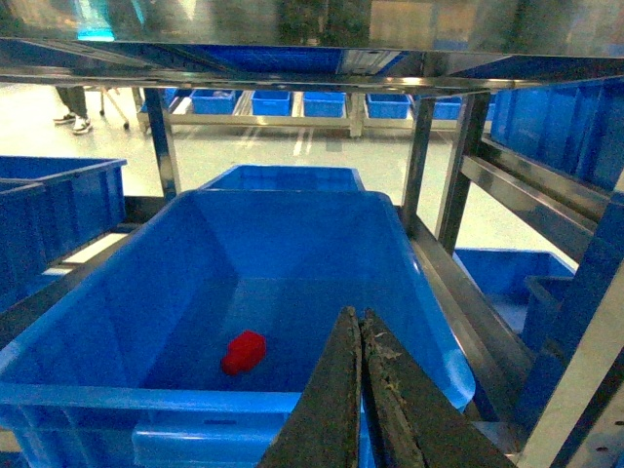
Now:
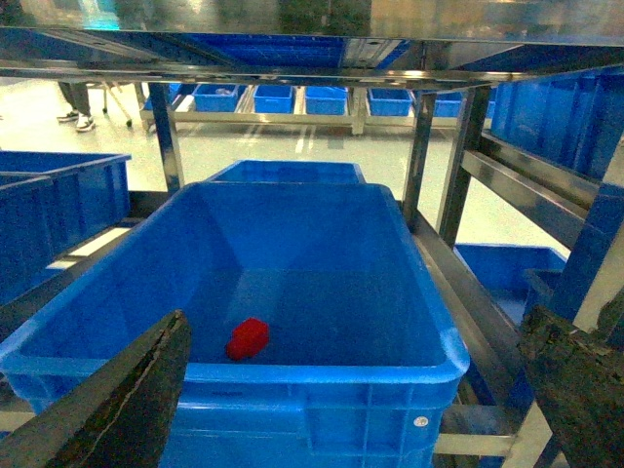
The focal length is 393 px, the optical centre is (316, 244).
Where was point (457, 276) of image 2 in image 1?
[457, 283]
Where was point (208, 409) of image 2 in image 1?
[198, 439]
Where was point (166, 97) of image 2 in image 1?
[162, 102]
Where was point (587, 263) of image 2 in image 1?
[596, 280]
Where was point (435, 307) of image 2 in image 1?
[438, 326]
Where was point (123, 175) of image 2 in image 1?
[118, 180]
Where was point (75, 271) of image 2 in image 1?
[67, 283]
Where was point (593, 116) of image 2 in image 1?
[595, 123]
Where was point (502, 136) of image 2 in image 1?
[502, 140]
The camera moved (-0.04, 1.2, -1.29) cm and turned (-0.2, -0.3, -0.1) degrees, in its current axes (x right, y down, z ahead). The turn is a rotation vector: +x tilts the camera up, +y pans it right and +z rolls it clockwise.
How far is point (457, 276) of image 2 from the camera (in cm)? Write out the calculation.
Match in image 1: (457, 283)
Lens distortion: small
Corrected for the turn = (457, 283) rotated by (0.2, 0.3, 0.1) degrees = (459, 282)
Disparity in y = 282 − 276 = 6 px, too small to triangulate
Estimated depth ≈ 73.5 cm
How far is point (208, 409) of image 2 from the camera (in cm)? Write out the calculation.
Match in image 1: (198, 439)
Lens distortion: small
Corrected for the turn = (198, 439) rotated by (0.2, 0.3, 0.1) degrees = (200, 437)
Disparity in y = 437 − 409 = 28 px
Pixels from centre = 437 − 244 = 193 px
Depth = (focal length × move down − pixels from centre × move ahead) ÷ disparity = (393 × 1.2 − 193 × (-1.29)) ÷ 28 = (471.6 − (-248.97)) ÷ 28 = 720.57 ÷ 28 = 25.7 cm
